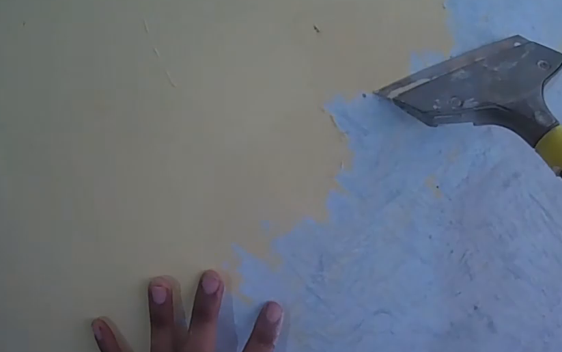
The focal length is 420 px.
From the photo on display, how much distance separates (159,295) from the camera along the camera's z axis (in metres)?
0.227

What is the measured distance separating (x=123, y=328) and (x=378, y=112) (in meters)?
0.202

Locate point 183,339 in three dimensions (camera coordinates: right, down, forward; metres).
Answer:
(-0.061, 0.090, 0.228)

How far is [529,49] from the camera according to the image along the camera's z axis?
0.684ft

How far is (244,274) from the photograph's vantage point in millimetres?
241

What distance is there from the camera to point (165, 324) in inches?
9.14

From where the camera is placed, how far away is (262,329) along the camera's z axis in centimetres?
23.5

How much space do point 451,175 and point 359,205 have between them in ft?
0.198

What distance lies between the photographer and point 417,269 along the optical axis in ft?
0.834

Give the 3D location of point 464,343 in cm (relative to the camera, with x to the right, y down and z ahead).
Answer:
(13.4, 12.7, 27.7)

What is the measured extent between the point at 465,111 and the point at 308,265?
12.5 cm

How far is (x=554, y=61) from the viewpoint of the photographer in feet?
0.649

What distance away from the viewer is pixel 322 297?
250mm

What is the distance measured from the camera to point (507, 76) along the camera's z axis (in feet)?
0.661

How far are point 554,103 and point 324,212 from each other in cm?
17.1

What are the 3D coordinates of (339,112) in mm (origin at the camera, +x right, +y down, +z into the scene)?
(31, -35, 226)
